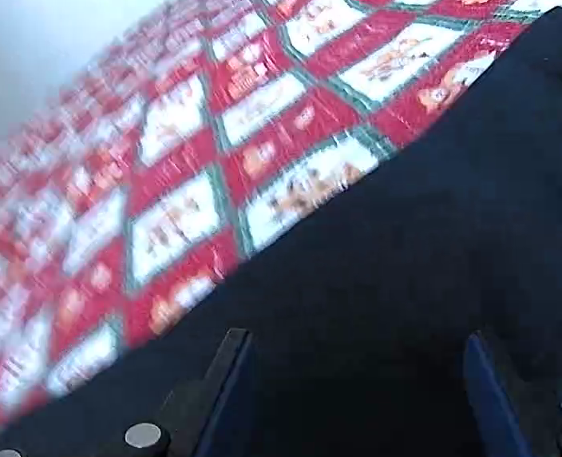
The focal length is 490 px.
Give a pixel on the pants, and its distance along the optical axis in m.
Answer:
(513, 206), 0.124 m

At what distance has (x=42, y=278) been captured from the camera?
46.4 cm

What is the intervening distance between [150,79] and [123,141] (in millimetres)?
156

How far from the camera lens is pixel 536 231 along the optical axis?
11.6cm

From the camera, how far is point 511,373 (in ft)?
0.279

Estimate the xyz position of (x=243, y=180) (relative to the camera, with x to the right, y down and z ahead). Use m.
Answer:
(-0.025, -0.031, 0.320)

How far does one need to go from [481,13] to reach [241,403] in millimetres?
276

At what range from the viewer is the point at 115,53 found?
1.255 metres

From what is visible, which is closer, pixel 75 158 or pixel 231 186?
pixel 231 186

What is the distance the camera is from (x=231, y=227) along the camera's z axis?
28.1 cm

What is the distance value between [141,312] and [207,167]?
0.136 m

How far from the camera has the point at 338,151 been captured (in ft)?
0.853

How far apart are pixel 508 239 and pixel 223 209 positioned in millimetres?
210

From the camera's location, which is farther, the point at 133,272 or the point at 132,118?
the point at 132,118

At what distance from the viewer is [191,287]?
0.269m

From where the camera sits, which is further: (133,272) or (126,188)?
(126,188)

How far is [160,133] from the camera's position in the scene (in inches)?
20.32

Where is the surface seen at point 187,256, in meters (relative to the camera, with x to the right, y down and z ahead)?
(-0.057, 0.017, 0.295)
